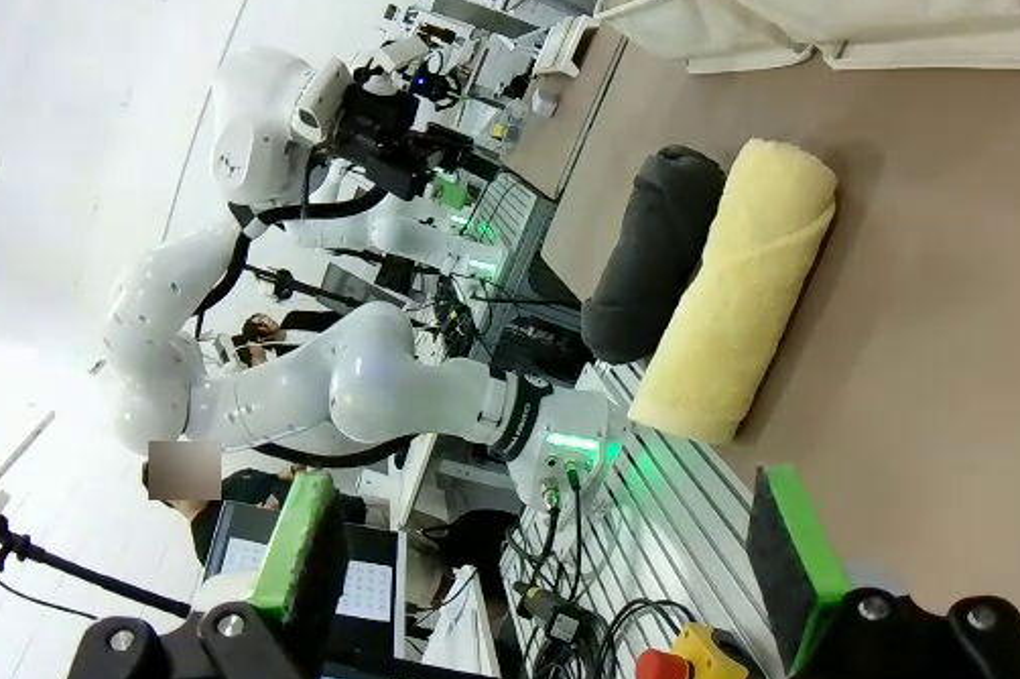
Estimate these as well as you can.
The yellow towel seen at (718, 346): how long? The span of the yellow towel seen at (718, 346) along its longest direction is 21.1 cm.
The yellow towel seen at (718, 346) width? The true width of the yellow towel seen at (718, 346) is 6.9 cm.
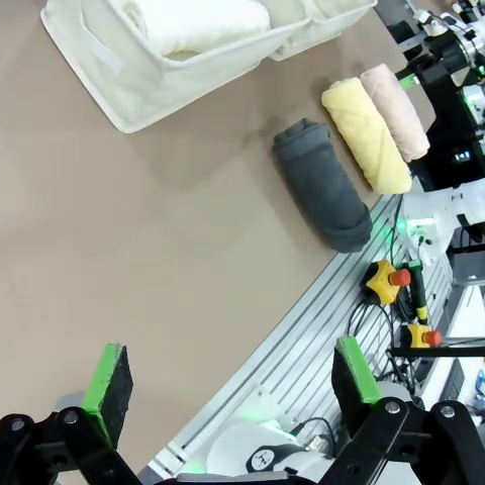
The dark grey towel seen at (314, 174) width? The true width of the dark grey towel seen at (314, 174) is 8.0 cm.
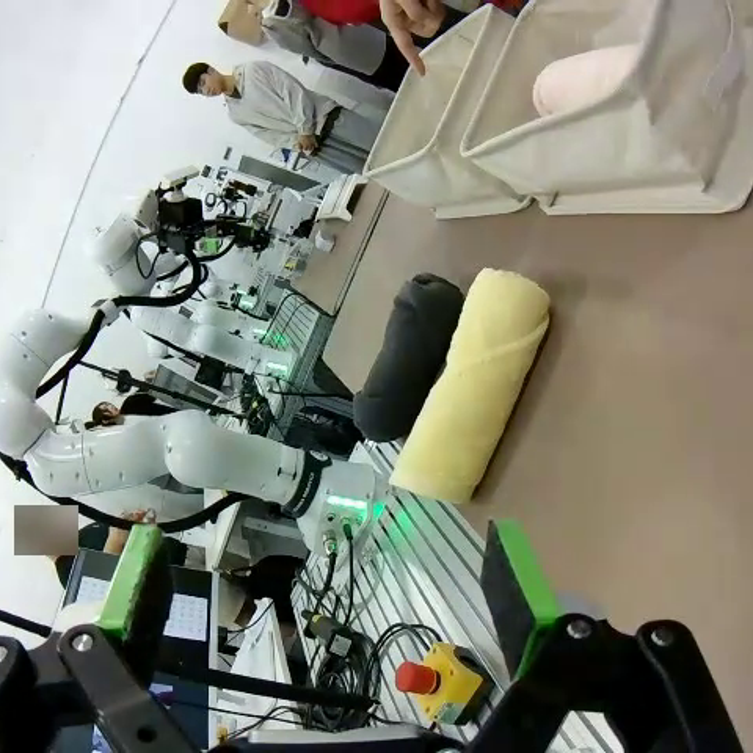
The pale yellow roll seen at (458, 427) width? The true width of the pale yellow roll seen at (458, 427) is 6.9 cm.
